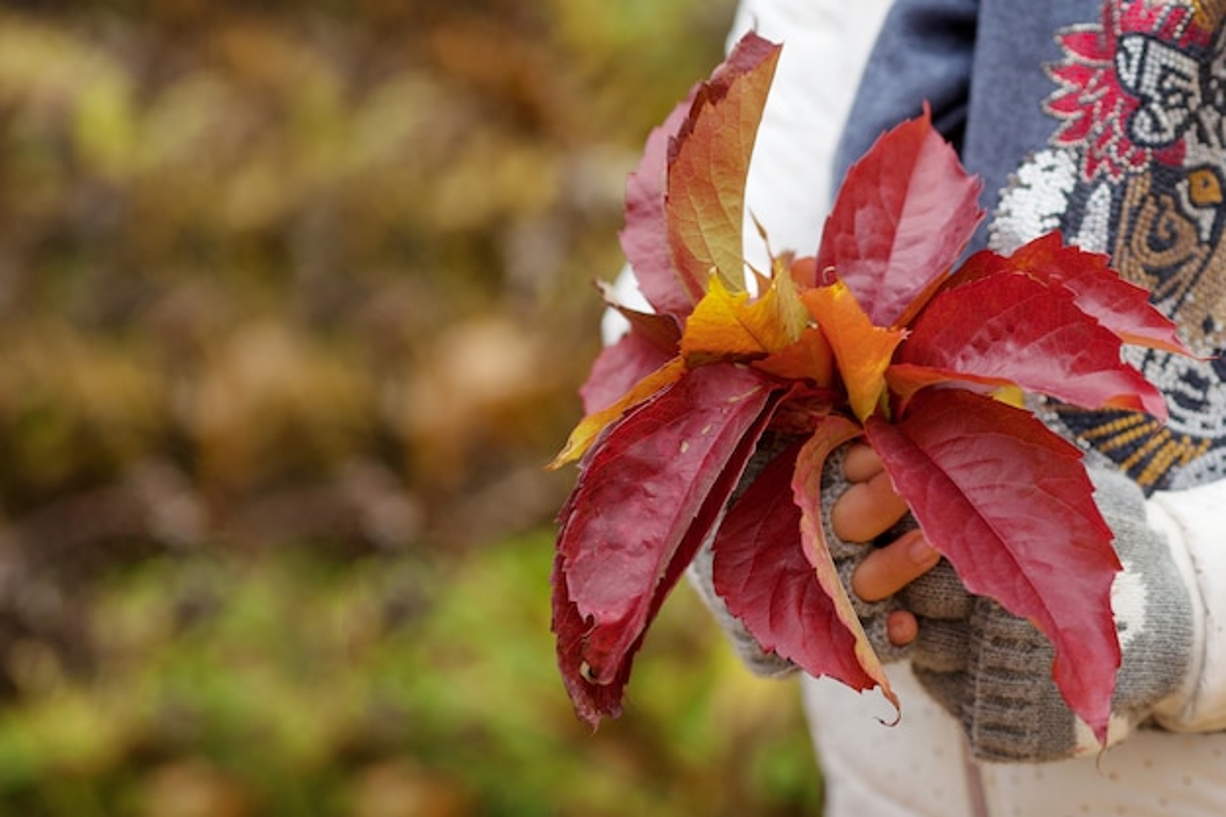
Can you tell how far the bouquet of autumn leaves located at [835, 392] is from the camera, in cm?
69.9 centimeters.

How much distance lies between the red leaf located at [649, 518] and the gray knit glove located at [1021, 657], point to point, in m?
0.155 meters.

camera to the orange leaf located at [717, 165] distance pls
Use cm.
68.0 centimeters.

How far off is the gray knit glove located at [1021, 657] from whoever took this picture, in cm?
71.6 centimeters.

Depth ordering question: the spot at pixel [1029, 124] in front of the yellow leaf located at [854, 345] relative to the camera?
Nope.

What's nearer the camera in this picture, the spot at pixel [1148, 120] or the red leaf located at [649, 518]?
The red leaf located at [649, 518].

